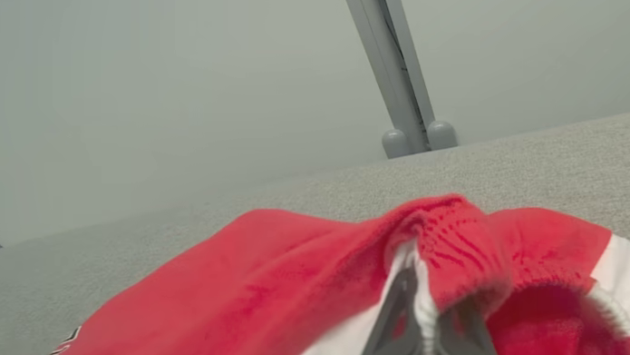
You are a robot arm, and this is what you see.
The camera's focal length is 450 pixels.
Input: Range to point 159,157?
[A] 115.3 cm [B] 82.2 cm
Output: [B]
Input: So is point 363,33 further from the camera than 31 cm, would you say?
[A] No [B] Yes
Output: [B]
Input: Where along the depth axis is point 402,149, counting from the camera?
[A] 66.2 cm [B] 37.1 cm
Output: [A]
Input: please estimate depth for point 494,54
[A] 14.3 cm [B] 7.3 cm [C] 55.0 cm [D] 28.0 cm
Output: [C]
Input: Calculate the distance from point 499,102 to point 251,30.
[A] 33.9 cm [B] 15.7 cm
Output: [A]
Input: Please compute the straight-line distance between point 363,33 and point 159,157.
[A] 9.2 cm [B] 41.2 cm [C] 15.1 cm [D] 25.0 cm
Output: [B]
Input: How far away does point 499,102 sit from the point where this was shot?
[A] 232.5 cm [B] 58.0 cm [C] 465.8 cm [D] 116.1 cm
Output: [B]
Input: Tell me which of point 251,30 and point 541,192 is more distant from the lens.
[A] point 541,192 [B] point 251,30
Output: [B]
